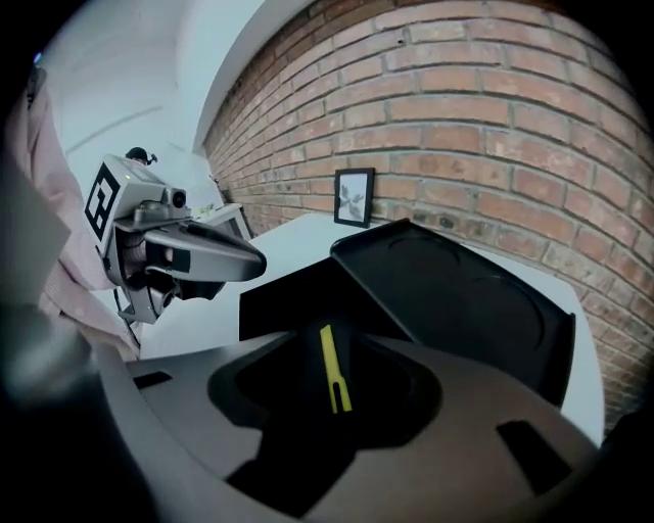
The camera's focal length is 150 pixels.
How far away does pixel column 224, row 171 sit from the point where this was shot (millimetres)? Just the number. 1032
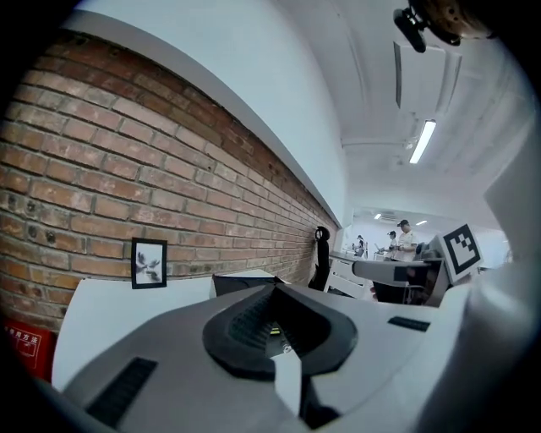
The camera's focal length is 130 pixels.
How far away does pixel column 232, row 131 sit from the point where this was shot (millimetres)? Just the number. 497
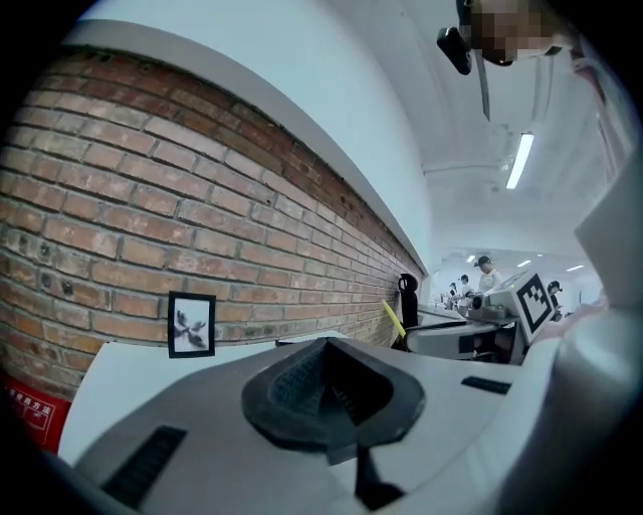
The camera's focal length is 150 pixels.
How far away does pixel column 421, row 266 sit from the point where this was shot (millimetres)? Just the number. 2114
